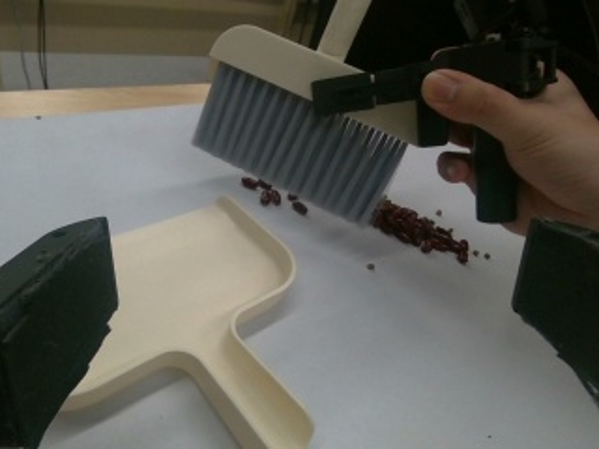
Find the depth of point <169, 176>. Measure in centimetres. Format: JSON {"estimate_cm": 33.5}
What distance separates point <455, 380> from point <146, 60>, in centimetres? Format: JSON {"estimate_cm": 163.3}
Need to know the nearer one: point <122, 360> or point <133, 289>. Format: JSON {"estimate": "point <122, 360>"}
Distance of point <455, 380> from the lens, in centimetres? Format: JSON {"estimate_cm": 24.9}
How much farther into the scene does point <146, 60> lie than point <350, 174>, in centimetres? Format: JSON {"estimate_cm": 124.6}
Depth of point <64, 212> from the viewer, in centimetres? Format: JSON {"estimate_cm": 26.8}
